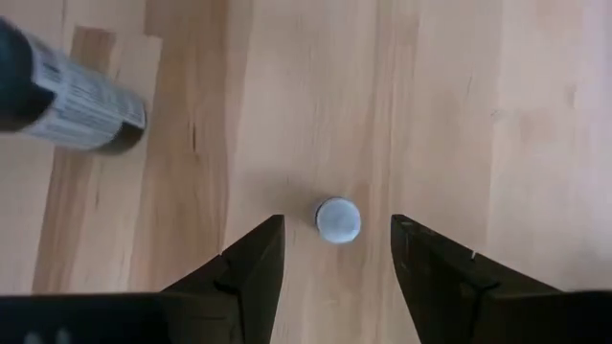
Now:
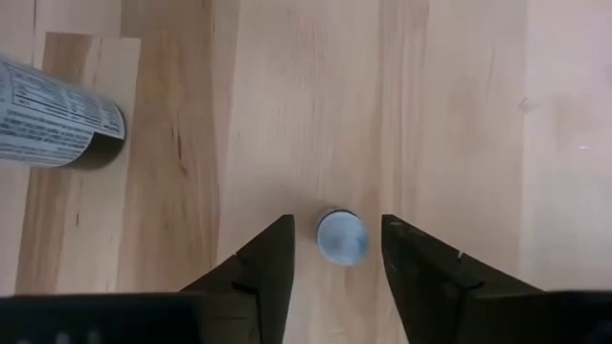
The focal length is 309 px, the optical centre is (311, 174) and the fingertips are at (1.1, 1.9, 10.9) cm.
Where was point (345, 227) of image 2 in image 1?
[341, 212]
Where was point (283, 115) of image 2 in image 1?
[288, 113]
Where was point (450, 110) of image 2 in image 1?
[434, 117]
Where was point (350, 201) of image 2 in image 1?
[344, 191]
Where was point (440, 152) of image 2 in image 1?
[423, 152]
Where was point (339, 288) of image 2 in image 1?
[332, 266]
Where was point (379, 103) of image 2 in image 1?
[373, 107]
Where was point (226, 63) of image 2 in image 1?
[239, 65]
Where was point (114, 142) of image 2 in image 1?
[136, 130]
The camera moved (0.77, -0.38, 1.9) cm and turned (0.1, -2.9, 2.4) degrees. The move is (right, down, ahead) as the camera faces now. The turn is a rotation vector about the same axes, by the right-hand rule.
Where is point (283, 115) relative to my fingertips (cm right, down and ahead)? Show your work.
Match in image 1: (288, 113)
Lens distortion: small
Without the rotation = (288, 113) rotated by (-0.1, 2.9, -2.4) degrees = (301, 114)
Shift in x = 301 − 283 = 18 px
Pixels from centre = 301 − 311 = -10 px
Depth = (focal length × move right − pixels from centre × move ahead) ÷ shift = (309 × 0.77 − (-10) × 1.9) ÷ 18 = (237.93 − (-19)) ÷ 18 = 256.93 ÷ 18 = 14.3 cm
Right of the camera = (x − centre x) × depth ÷ focal length = (283 − 311) × 14.3 ÷ 309 = -1.3 cm
Down from the camera = (y − centre y) × depth ÷ focal length = (115 − 174) × 14.3 ÷ 309 = -2.7 cm
From the fingertips = (right, down, depth) − fingertips = (-1.3, -2.7, 14.3) − (1.1, 1.9, 10.9) = (-2.4, -4.6, 3.4) cm
Between the fingers? no
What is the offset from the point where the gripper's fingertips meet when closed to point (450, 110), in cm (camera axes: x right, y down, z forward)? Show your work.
Match in image 1: (434, 117)
Lens distortion: small
Without the rotation = (434, 117) rotated by (-0.1, 2.9, -2.4) degrees = (450, 111)
Shift in y = 111 − 110 = 1 px, too small to triangulate
Estimated depth ≈ 13.9 cm
Right of the camera = (x − centre x) × depth ÷ focal length = (450 − 311) × 13.9 ÷ 309 = 6.3 cm
Down from the camera = (y − centre y) × depth ÷ focal length = (110 − 174) × 13.9 ÷ 309 = -2.9 cm
From the fingertips = (right, down, depth) − fingertips = (6.3, -2.9, 13.9) − (1.1, 1.9, 10.9) = (5.2, -4.8, 3.0) cm
Between the fingers? no
